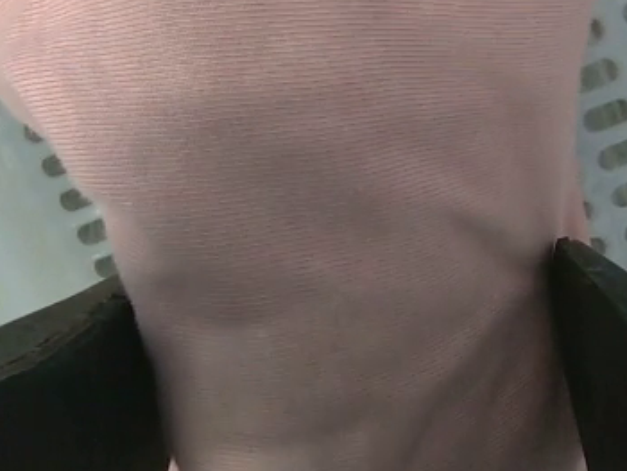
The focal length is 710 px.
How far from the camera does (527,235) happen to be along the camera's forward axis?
0.120 meters

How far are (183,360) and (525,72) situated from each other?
0.071 metres

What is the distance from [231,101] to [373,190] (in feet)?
0.079

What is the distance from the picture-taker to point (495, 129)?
4.26 inches

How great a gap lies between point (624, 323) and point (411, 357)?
0.111 ft

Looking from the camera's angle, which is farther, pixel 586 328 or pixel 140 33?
pixel 586 328

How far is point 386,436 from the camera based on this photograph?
11.9 cm

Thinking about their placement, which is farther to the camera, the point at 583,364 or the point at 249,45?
the point at 583,364

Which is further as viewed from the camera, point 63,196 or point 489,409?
point 63,196

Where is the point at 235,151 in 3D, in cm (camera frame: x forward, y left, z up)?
(9.9, 1.1, 1.2)

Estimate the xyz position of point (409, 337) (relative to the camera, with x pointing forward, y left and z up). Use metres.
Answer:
(0.114, -0.015, -0.016)

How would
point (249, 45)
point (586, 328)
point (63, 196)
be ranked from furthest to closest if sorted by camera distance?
point (63, 196)
point (586, 328)
point (249, 45)

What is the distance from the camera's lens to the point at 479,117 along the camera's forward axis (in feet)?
0.348

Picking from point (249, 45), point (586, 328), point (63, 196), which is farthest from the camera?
point (63, 196)

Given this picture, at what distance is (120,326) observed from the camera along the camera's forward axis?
0.112 meters

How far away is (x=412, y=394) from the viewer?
11.7cm

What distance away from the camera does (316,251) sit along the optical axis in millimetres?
105

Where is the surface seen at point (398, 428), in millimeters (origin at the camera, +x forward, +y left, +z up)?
(119, -14, -32)

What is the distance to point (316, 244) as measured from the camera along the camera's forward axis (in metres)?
0.105

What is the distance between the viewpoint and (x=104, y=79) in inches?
3.86

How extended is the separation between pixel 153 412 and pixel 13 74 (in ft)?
0.193

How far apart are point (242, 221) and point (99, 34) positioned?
0.105ft

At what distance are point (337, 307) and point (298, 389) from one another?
0.050 feet
